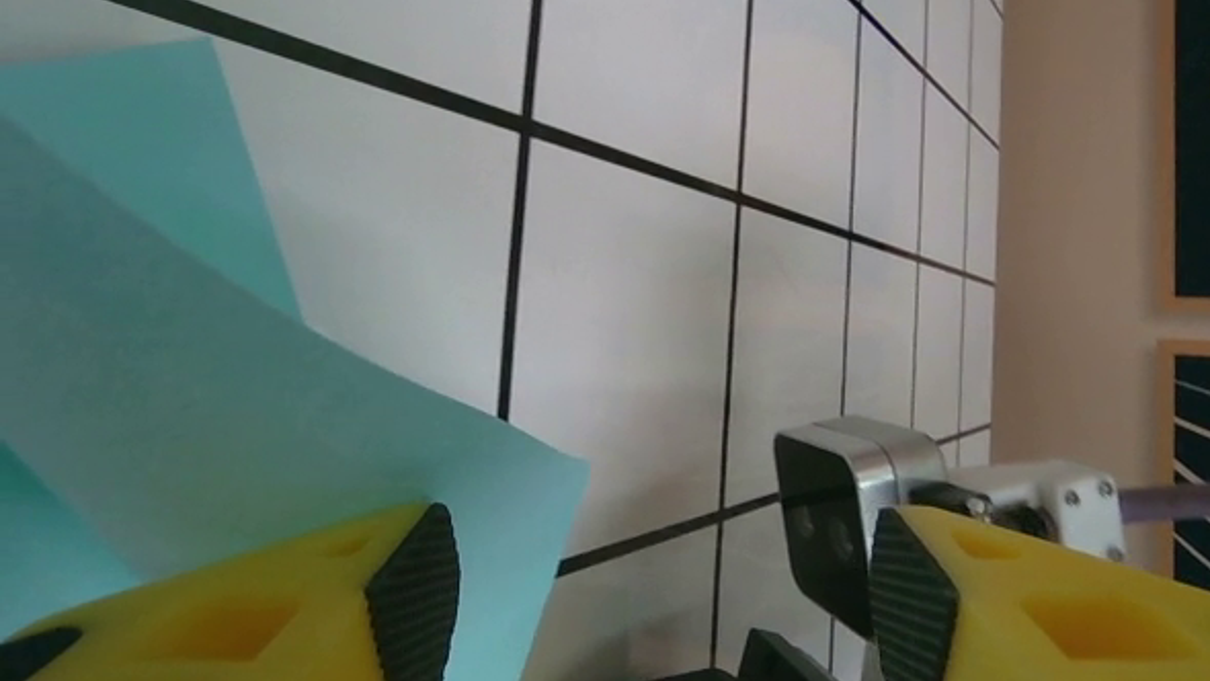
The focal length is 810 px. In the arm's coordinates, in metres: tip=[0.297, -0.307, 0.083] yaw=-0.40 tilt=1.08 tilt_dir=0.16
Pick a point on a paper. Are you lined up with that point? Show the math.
Paper: pixel (138, 119)
Where the gripper would land if lowered straight down: (287, 461)
Gap right in the picture ≈ -0.024 m
Gap up in the picture ≈ 0.053 m
Picture right, in the arm's axes = (cos(yaw), sin(yaw)) = (cos(-0.40), sin(-0.40)) = (0.921, -0.389)
Picture up, in the arm's axes = (-sin(yaw), cos(yaw)) = (0.389, 0.921)
Move = gap right × picture right + gap up × picture up = -0.024 × (0.921, -0.389) + 0.053 × (0.389, 0.921) = (-0.001, 0.058) m
Goal = tip + move = (0.297, -0.307) + (-0.001, 0.058) = (0.296, -0.249) m
Distance to move = √((-0.001)² + 0.058²) = 0.058 m
Lined up (within 0.02 m)? 0.058 ≥ 0.02, so no
